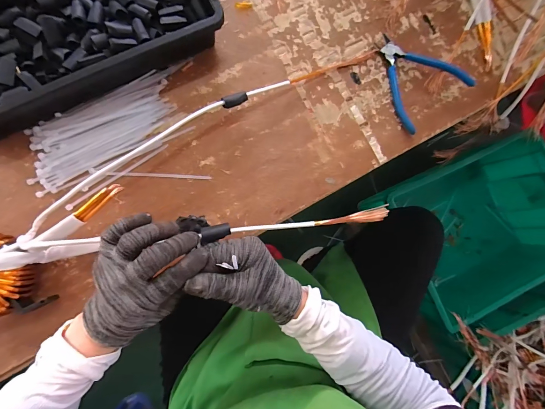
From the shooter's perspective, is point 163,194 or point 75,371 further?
point 163,194

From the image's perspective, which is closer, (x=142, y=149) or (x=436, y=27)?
(x=142, y=149)

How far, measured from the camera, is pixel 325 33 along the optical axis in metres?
0.43

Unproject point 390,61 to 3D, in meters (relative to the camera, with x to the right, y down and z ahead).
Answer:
(0.175, -0.211, 0.427)

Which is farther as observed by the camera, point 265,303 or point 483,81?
point 483,81

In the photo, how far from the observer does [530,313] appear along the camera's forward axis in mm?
878

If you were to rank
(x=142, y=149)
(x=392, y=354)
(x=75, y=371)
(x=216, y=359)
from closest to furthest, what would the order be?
1. (x=75, y=371)
2. (x=392, y=354)
3. (x=142, y=149)
4. (x=216, y=359)

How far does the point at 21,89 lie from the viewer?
32.2 cm

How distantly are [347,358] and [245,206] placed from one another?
21.8cm

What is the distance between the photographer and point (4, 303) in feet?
1.03

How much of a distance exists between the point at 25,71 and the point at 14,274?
23.3 centimetres

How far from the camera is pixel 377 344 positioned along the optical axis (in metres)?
0.34

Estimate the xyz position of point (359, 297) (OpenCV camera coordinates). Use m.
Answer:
(0.163, 0.173, 0.537)

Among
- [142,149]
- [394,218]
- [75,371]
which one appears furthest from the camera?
[394,218]

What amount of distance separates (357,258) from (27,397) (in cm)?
61.1

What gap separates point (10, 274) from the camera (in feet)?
1.06

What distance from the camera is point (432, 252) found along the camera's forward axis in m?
0.57

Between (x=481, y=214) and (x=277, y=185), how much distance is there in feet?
3.47

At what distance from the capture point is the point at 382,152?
42.1 cm

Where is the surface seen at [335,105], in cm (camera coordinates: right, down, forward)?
(9.3, -14.5, 42.2)

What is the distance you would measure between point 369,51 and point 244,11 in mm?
194

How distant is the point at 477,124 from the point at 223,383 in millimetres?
550

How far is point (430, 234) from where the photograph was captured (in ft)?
1.88
